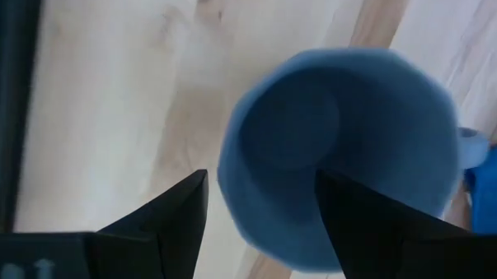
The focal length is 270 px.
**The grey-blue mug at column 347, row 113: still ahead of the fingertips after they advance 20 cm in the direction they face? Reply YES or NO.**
NO

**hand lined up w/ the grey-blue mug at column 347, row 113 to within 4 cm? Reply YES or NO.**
NO

